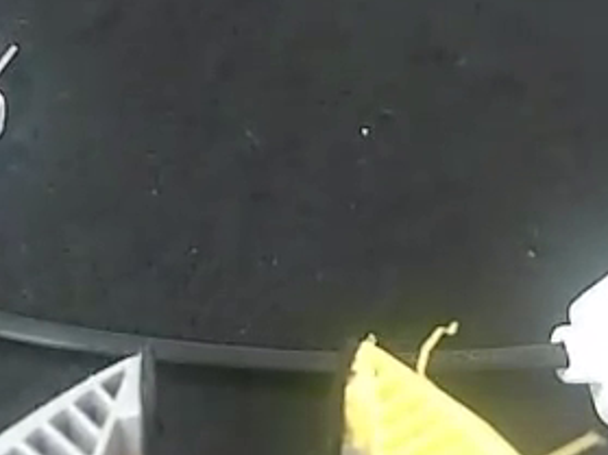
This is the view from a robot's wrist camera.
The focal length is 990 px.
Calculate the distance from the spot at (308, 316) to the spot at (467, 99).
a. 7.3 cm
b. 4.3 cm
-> a
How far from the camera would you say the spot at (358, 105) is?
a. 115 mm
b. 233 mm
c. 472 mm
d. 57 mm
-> b
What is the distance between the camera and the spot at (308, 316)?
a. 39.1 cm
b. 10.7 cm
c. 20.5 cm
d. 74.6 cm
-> c
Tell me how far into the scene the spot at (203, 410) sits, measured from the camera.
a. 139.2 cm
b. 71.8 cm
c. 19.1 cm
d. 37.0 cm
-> c
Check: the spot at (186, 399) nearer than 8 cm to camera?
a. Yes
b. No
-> b
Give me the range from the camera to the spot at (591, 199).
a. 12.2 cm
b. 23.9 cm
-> b
